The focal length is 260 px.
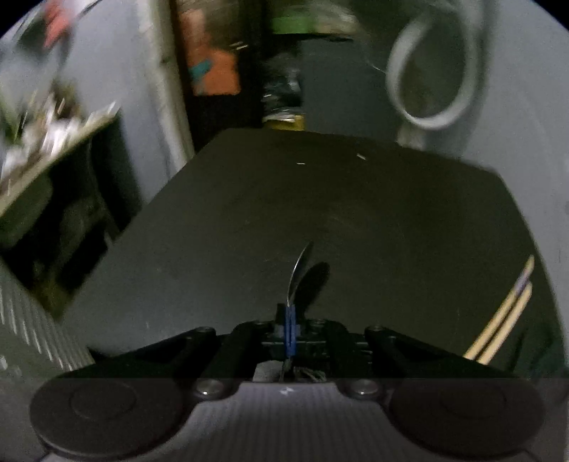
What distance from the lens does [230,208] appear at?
0.28m

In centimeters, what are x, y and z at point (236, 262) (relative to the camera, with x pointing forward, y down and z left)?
(22.9, 1.3, 4.5)

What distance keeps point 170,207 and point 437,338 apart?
0.30 metres

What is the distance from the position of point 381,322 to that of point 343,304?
3.2 cm

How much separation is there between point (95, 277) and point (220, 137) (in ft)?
1.02

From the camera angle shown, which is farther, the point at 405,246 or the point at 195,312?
the point at 405,246

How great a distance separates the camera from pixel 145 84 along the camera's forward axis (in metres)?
0.63

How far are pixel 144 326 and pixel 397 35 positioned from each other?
1.894 feet

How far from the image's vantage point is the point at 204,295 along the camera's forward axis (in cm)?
20.7

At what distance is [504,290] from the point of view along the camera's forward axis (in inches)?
7.30

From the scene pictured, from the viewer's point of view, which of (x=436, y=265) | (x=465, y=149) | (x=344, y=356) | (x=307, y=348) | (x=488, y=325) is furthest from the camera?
(x=465, y=149)

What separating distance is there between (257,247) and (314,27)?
1.79 m

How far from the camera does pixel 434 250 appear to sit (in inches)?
8.87

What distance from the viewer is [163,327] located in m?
0.19

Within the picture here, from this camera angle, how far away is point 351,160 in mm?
342

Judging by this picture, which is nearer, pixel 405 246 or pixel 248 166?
pixel 405 246

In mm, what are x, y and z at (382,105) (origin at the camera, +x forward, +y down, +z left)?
(820, -521, -346)

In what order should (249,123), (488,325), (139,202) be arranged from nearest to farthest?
1. (488,325)
2. (139,202)
3. (249,123)

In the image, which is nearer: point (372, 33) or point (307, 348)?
point (307, 348)

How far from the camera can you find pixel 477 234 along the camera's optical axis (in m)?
0.24

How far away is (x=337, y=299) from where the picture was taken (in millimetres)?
199

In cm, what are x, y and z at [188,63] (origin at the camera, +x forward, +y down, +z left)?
(67.9, -61.7, 33.2)

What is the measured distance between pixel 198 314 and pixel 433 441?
0.19 metres
